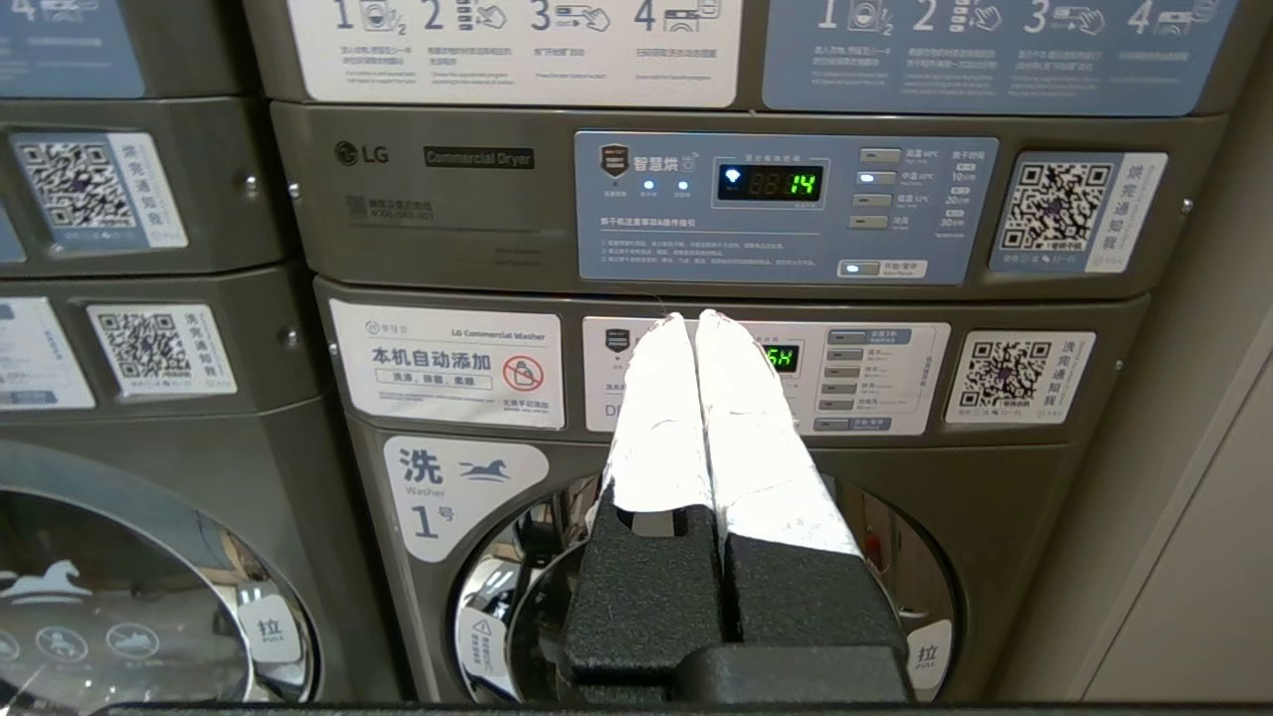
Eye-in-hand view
Could you tell me whether the QR sticker near (161, 339) would fit into a gap 2 inches wide? (Y/N)
=> N
At what distance from the camera does the QR sticker near (161, 339) appear?
=> Approximately 20.9 inches
